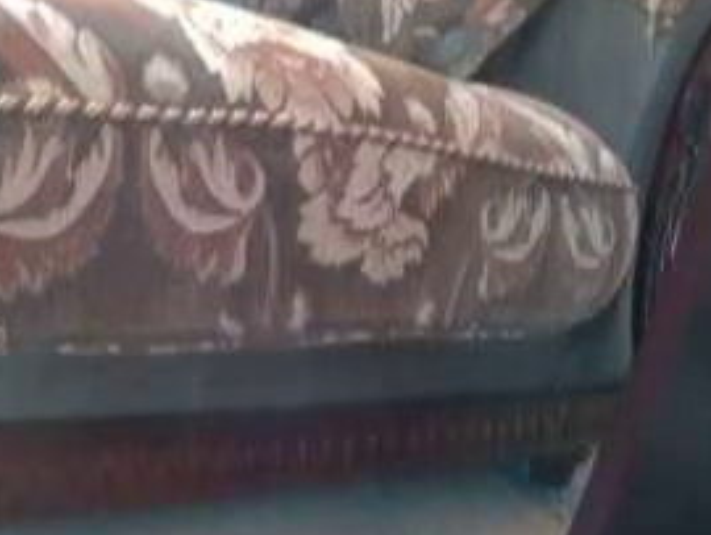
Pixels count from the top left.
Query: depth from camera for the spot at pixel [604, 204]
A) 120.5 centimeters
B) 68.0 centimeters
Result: A)
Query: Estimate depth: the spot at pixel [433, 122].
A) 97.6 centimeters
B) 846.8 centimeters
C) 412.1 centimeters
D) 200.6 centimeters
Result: A)
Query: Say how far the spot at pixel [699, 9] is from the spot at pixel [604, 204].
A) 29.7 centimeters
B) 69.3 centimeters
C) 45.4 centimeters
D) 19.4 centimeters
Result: A)
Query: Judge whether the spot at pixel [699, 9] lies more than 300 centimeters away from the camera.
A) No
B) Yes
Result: A)
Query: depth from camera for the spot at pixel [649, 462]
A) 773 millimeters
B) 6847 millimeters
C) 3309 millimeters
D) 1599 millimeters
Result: A)
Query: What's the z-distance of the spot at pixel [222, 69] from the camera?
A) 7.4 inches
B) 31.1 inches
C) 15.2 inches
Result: B)
